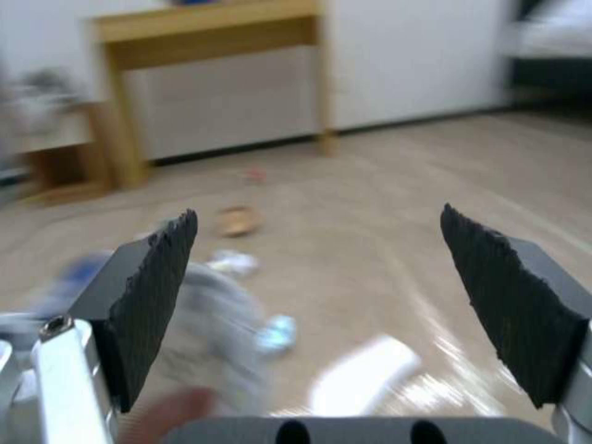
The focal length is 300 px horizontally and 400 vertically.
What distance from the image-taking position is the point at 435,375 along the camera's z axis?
660mm

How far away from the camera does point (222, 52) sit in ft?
7.156

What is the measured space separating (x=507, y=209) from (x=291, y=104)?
5.363ft

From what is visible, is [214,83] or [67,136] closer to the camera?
[67,136]

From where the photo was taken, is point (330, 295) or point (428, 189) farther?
point (428, 189)

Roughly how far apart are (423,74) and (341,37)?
0.700 m

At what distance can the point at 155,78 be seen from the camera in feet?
7.487

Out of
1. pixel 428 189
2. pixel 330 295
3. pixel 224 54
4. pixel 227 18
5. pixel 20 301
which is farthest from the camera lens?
pixel 224 54

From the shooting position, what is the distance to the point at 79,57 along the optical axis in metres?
2.158

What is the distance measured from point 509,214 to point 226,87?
196.2cm

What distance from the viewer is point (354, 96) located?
7.899 feet

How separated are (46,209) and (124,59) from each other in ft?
2.899

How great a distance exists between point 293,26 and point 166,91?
1.037 metres

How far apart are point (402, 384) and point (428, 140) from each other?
1763 mm

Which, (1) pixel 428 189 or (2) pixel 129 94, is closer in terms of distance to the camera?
(1) pixel 428 189

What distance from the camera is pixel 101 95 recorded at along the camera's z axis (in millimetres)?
2236

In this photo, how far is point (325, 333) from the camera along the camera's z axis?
0.798 metres

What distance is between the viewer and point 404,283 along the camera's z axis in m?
0.926

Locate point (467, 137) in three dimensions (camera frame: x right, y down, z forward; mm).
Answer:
(1189, -442, 2081)

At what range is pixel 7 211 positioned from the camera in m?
1.933

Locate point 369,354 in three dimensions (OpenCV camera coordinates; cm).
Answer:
(17.2, 23.7, 71.5)

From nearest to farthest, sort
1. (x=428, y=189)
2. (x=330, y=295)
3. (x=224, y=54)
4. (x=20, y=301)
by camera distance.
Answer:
(x=330, y=295) → (x=20, y=301) → (x=428, y=189) → (x=224, y=54)

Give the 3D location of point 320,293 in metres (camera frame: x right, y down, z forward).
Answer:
(0.073, 0.166, 0.936)
